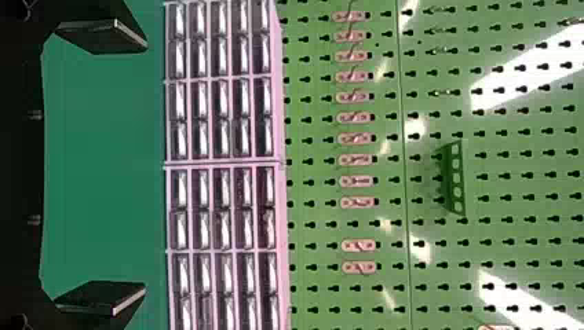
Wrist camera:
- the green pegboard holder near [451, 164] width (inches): 1.9
